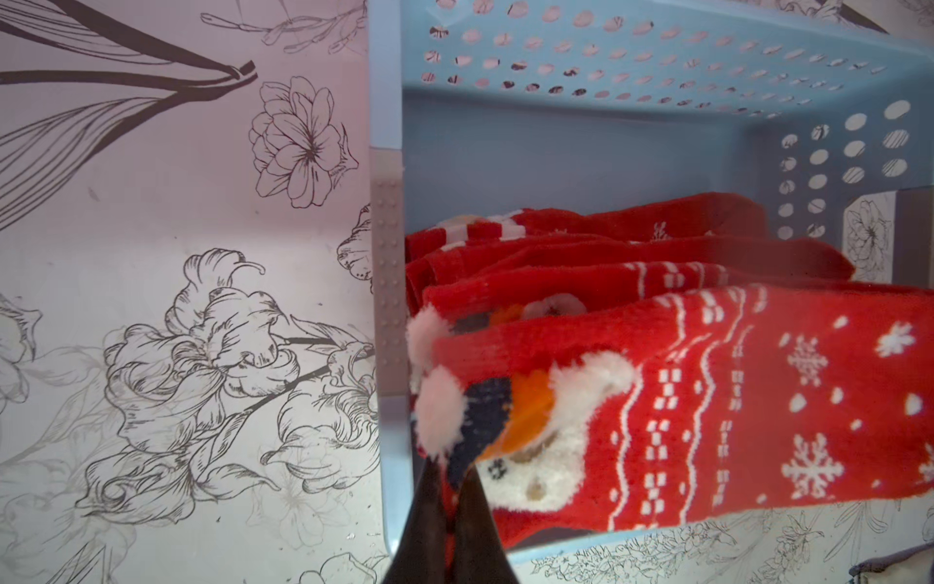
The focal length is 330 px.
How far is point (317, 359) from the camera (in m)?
0.187
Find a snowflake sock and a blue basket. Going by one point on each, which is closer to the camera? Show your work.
Snowflake sock: at (692, 406), depth ≈ 10.7 cm
Blue basket: at (595, 106), depth ≈ 20.3 cm
Comparison: 10.7 < 20.3
Closer to the camera: snowflake sock
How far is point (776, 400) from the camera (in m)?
0.114
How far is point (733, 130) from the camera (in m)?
0.235
